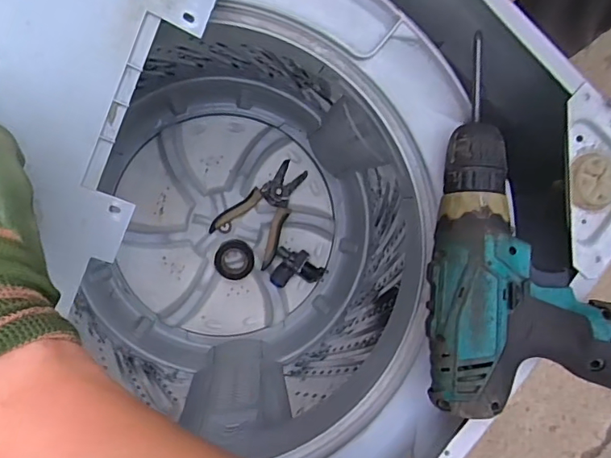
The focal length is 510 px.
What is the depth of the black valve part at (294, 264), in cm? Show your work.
Opposite edges: (272, 272), (326, 271)
Real size across the line of sight ≈ 8.0 cm
Size in pixels = √((326 - 272)² + (272 - 271)²) = 54 px
Distance = focal length · real size / size in pixels = 510 · 8.0 / 54 = 75.6 cm
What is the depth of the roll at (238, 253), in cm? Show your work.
Opposite edges: (234, 239), (234, 280)
Real size across the line of sight ≈ 6.1 cm
Size in pixels = 280 - 239 = 41 px
Distance = focal length · real size / size in pixels = 510 · 6.1 / 41 = 75.9 cm
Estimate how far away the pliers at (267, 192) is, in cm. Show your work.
Opposite edges: (209, 232), (307, 172)
Real size across the line of sight ≈ 16.9 cm
Size in pixels = √((307 - 209)² + (232 - 172)²) = 115 px
Distance = focal length · real size / size in pixels = 510 · 16.9 / 115 = 74.9 cm
